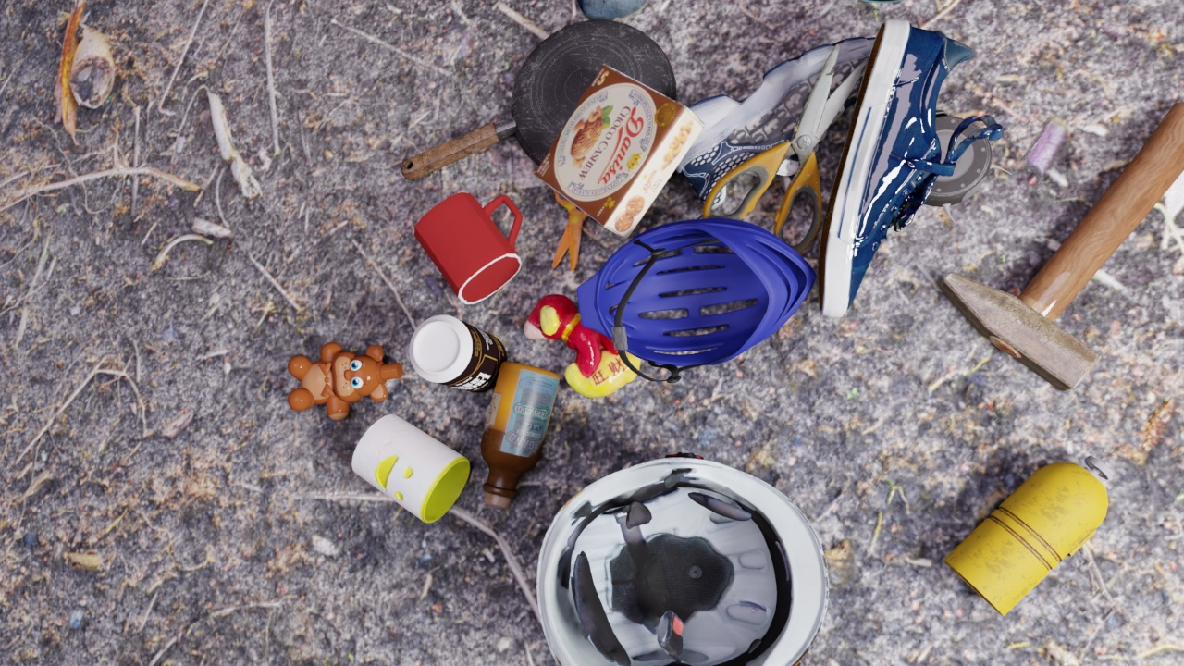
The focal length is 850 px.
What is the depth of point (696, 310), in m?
0.760
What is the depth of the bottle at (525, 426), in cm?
93.8
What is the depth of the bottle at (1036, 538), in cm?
79.5
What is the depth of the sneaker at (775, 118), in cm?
91.4
